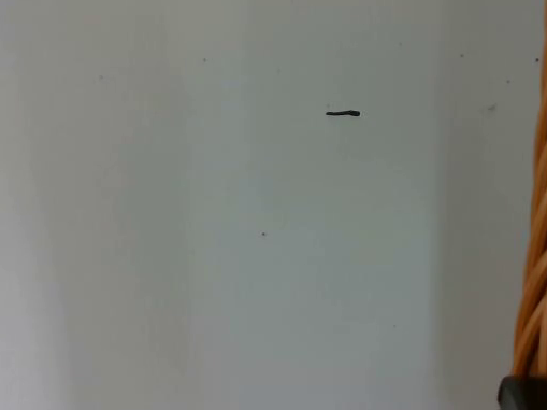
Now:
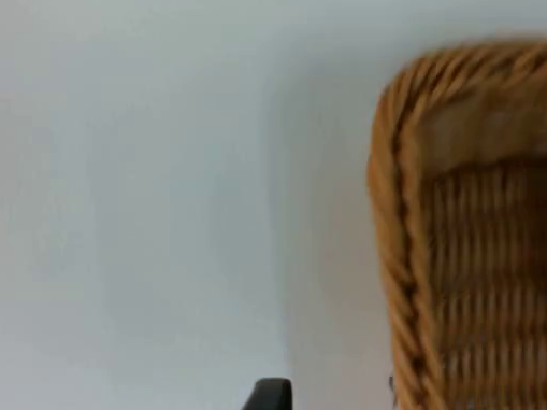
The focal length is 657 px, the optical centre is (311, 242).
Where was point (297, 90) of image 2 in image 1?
out of view
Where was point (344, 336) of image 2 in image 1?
out of view
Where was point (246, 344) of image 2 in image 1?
out of view
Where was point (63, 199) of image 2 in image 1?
out of view
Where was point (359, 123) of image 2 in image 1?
out of view
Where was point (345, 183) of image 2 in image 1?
out of view
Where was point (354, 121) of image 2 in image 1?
out of view
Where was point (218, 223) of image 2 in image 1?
out of view
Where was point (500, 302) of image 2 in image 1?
out of view
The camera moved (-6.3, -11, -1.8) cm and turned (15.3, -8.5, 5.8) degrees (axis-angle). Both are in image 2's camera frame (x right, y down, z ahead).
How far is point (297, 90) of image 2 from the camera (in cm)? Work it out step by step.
Same point in image 1: out of view, so can't triangulate
Depth by eye ≈ 26.7 cm
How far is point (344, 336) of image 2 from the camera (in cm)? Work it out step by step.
Same point in image 1: out of view, so can't triangulate
Depth by eye ≈ 26.7 cm
